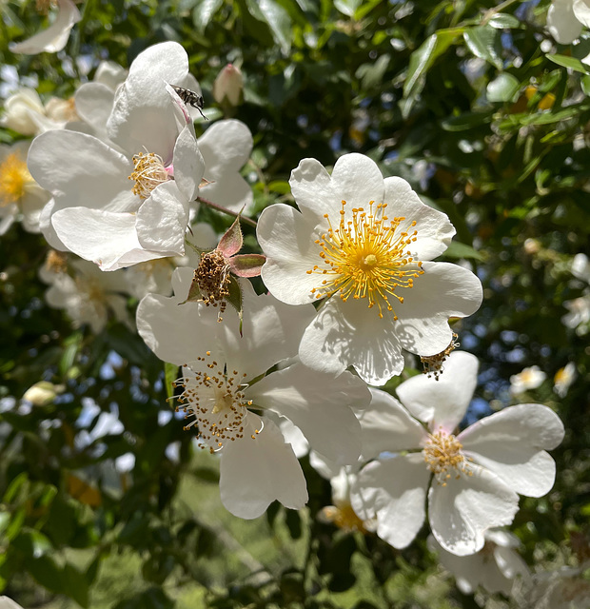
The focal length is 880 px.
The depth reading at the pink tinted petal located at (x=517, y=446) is two hundred ninety millimetres.
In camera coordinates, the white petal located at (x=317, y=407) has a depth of two hundred forty-eight millimetres.
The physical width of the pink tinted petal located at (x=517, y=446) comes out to twenty-seven millimetres.
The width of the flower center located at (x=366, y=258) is thirty millimetres.
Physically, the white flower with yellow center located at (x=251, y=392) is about seventy-four millimetres in length.
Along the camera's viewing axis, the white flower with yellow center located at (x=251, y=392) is two hundred sixty-four millimetres out.
